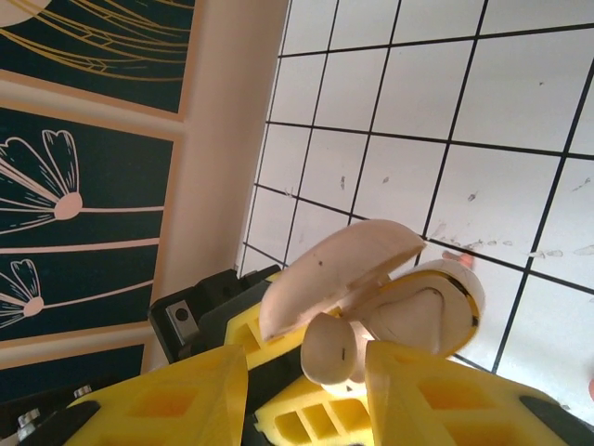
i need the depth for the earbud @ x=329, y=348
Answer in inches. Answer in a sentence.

The distance between the lens and the earbud @ x=329, y=348 is 3.7 in.

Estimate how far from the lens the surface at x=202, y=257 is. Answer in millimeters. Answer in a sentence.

From the lens, the surface at x=202, y=257 is about 662 mm away.

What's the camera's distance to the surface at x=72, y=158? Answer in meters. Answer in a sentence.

In camera coordinates, the surface at x=72, y=158 has a depth of 0.491 m.

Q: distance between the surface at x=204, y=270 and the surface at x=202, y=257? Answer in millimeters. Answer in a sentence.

The surface at x=204, y=270 and the surface at x=202, y=257 are 27 mm apart.

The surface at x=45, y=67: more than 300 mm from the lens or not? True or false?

true

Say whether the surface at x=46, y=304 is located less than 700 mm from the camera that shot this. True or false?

true

